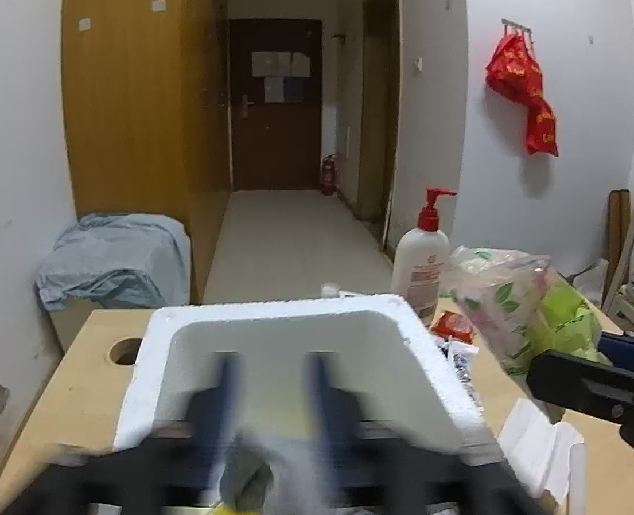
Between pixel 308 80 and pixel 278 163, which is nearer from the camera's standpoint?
pixel 308 80

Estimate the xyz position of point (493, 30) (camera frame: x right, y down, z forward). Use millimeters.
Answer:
(883, -1077, 1281)

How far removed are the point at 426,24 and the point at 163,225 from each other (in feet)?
5.827

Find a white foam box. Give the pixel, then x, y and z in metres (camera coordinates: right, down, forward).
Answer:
[155, 377], at (-0.084, 0.063, 0.164)

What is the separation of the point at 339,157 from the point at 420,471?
12.904 feet

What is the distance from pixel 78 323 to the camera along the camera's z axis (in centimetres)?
111.1

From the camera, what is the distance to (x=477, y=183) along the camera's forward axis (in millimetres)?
1595

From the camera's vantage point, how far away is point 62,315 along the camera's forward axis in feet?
3.551

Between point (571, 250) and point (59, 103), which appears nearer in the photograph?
point (59, 103)

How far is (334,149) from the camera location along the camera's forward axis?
13.189 feet

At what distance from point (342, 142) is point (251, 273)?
205.6 cm

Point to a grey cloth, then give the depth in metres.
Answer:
[252, 475], 0.103 metres

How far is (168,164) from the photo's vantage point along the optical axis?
143.8cm

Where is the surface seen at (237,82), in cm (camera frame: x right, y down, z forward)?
(-83.5, -197.0, 353.5)

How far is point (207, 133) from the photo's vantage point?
2106 mm

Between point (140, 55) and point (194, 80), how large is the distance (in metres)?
0.401

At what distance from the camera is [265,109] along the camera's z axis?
3.719 metres

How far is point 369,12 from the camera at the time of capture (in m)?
2.414

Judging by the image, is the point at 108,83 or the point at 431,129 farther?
the point at 431,129

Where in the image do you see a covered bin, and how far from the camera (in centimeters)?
[115,262], 114.9 centimeters
